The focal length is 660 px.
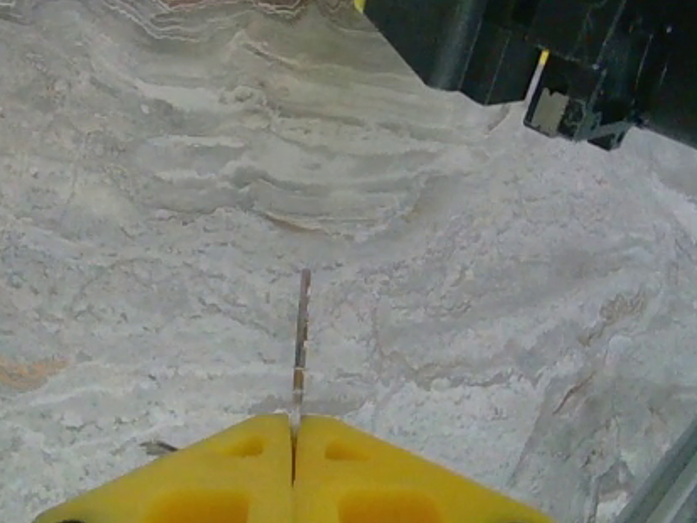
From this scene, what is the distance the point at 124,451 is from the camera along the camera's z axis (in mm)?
169

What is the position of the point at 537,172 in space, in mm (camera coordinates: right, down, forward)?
(89, -42, 320)

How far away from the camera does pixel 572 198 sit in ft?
1.115

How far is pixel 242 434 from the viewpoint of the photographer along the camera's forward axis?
0.084m

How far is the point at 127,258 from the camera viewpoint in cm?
17.4

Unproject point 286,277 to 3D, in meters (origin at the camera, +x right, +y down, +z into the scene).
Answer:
(-0.020, 0.005, 0.211)

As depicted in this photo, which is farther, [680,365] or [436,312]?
[680,365]

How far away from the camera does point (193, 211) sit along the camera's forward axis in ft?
0.622

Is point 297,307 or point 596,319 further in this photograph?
point 596,319

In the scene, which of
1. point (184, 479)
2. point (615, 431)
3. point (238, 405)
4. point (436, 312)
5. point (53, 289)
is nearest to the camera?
point (184, 479)

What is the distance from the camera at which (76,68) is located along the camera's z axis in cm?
16.8

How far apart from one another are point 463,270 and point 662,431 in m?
0.179

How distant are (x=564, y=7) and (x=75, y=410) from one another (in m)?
0.147

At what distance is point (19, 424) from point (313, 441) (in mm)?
101

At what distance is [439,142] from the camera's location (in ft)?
0.892

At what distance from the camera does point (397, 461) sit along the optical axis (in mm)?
79

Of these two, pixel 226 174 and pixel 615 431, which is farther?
pixel 615 431

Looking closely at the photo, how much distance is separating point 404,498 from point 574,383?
267 mm

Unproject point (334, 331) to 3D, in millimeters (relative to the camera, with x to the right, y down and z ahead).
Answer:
(-5, 23, 223)

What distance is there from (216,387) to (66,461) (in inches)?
1.80

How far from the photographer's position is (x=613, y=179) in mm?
372

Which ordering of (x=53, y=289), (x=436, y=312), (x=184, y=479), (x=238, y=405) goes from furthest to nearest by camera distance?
1. (x=436, y=312)
2. (x=238, y=405)
3. (x=53, y=289)
4. (x=184, y=479)

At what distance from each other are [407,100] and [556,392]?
147 mm
